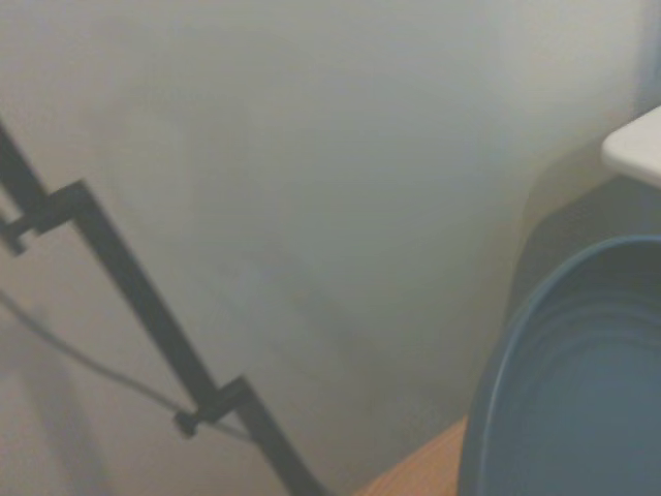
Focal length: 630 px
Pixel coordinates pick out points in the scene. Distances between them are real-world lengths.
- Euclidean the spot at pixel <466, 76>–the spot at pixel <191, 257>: 35.6 cm
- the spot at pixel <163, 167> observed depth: 56.2 cm
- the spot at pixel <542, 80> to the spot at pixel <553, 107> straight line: 5.2 cm
